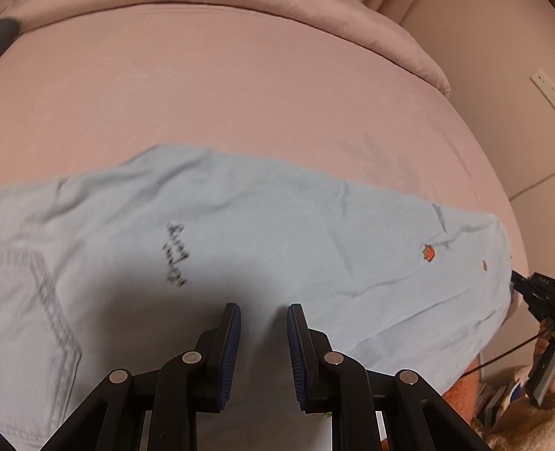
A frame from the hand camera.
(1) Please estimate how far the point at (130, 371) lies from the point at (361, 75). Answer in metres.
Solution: That's roughly 0.417 metres.
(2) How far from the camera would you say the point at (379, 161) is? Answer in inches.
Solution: It's roughly 8.1 inches from the lens.
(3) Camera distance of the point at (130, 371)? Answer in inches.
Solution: Looks like 3.2 inches.
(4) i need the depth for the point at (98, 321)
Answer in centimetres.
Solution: I'd say 8.4 centimetres.
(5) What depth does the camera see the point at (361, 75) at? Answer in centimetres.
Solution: The camera is 31.1 centimetres from the point at (361, 75).
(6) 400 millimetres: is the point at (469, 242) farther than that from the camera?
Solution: no
